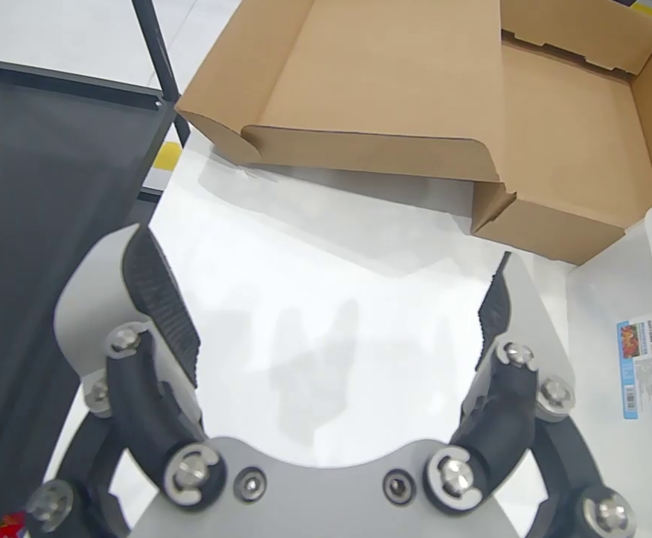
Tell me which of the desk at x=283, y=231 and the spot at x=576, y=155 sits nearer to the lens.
Should be the desk at x=283, y=231.
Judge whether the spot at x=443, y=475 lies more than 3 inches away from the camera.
No.
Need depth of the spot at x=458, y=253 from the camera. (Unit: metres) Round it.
Approximately 0.30 metres.
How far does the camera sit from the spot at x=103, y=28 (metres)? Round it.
I'd say 1.09 metres.
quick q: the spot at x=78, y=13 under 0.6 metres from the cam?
No.
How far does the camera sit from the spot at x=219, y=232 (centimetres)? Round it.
Roughly 29 centimetres.
